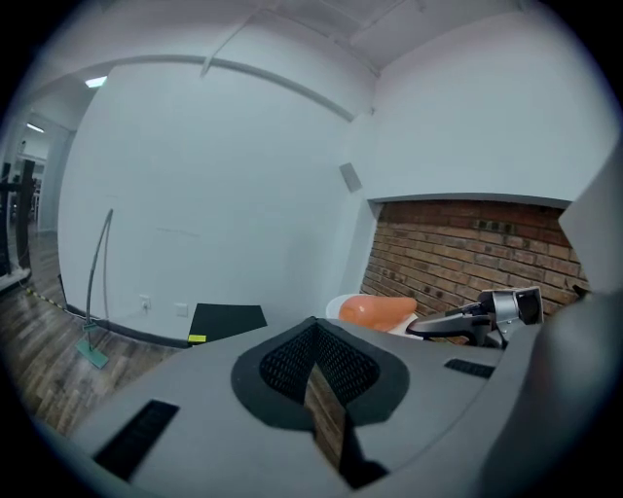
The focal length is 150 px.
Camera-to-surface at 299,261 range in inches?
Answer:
41.7
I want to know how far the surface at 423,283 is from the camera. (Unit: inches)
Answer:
28.4
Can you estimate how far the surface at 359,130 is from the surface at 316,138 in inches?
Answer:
13.5
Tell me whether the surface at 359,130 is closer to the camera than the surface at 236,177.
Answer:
no
